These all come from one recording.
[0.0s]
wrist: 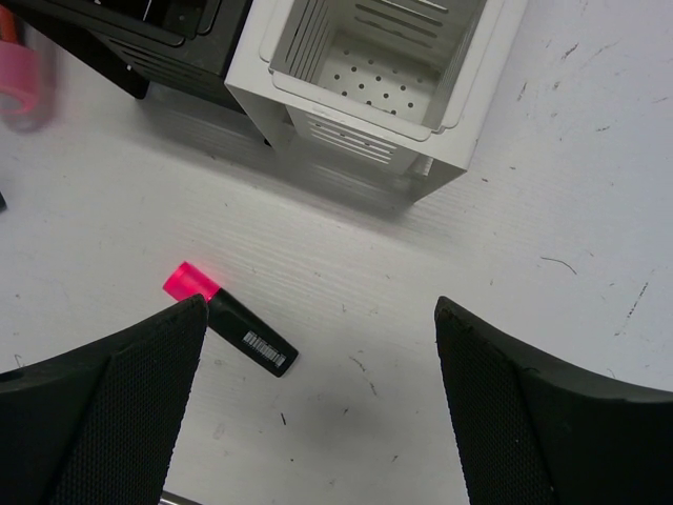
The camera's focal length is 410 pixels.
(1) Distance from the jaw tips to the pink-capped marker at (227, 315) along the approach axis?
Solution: 67 millimeters
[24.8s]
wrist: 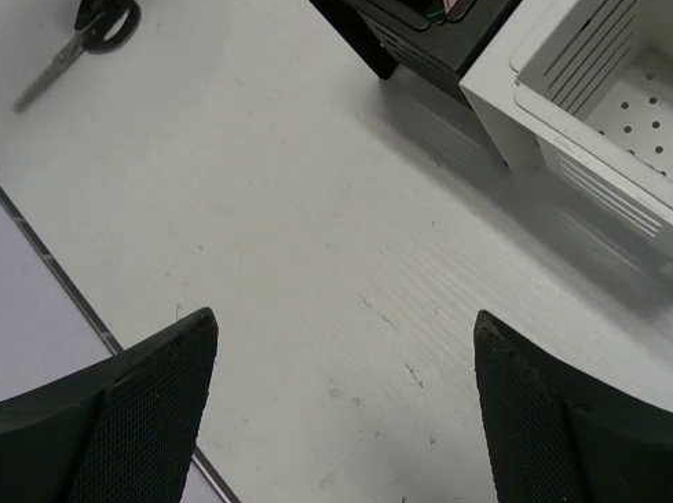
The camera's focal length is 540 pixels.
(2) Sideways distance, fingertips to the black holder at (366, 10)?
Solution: Right: 6 millimeters
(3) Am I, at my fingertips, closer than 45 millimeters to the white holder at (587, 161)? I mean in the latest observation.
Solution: No
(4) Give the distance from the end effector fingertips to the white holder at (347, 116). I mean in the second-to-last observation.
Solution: 77 millimeters
